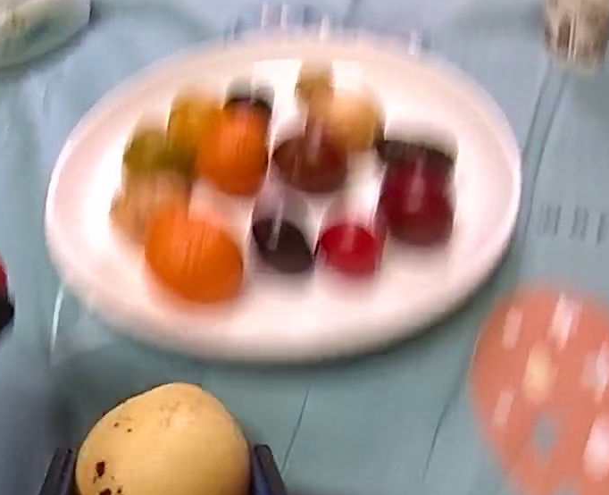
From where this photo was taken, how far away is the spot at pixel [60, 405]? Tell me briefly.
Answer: Maybe 22.7 cm.
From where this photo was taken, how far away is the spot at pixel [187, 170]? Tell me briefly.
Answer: Maybe 29.3 cm.
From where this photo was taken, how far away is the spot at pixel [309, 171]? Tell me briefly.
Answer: Maybe 27.5 cm.
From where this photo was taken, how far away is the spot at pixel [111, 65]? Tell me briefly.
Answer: Maybe 43.0 cm.
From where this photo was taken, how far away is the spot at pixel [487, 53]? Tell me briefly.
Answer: Maybe 39.7 cm.
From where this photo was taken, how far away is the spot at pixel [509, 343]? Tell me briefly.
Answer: Maybe 23.8 cm.
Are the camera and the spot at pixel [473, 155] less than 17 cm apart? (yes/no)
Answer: no
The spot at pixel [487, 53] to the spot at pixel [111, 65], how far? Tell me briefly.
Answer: About 30.6 cm, straight-line.
